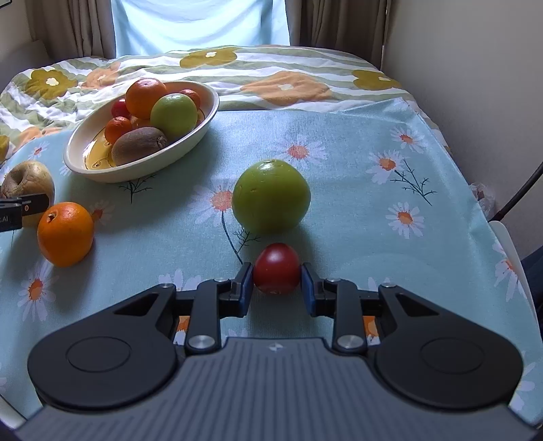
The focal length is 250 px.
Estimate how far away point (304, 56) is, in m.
0.96
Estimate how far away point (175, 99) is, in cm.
23.2
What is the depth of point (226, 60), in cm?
90.1
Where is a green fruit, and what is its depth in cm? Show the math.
Position in the image: (272, 195)
Edges: (242, 226), (297, 171)
Apparent size = sqrt((297 - 242)**2 + (226 - 171)**2) = 78 px
Actual size ~ 5.4 cm
Depth = focal length * actual size / apparent size = 250 * 5.4 / 78 = 17.3 cm
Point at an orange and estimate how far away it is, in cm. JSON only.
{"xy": [67, 225], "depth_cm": 14.7}
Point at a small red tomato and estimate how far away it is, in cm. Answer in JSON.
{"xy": [276, 273], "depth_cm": 13.2}
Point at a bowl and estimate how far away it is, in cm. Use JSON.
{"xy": [93, 124], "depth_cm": 26.8}
